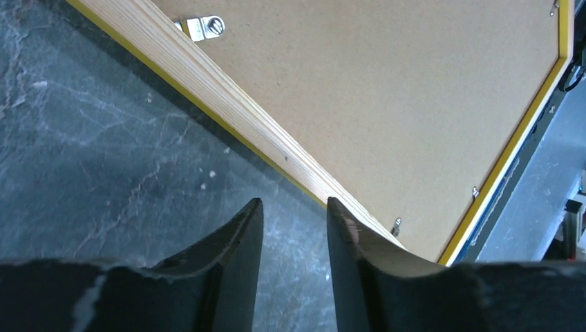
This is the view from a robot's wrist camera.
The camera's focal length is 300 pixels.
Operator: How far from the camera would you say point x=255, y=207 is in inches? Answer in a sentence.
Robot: Measured from the camera, point x=255, y=207 is 4.9 inches away.
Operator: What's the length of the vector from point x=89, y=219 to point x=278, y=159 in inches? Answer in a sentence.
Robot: Going straight from point x=89, y=219 to point x=278, y=159 covers 3.3 inches.
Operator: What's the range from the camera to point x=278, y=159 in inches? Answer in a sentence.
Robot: Point x=278, y=159 has a depth from the camera of 5.8 inches.
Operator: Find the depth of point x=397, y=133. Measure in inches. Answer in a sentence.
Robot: Point x=397, y=133 has a depth from the camera of 8.4 inches.
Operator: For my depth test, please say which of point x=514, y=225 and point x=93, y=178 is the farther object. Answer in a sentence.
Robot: Ranking point x=514, y=225 and point x=93, y=178 by depth, the farther comes out as point x=514, y=225.
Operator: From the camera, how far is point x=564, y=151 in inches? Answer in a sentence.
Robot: In this image, the depth of point x=564, y=151 is roughly 21.3 inches.
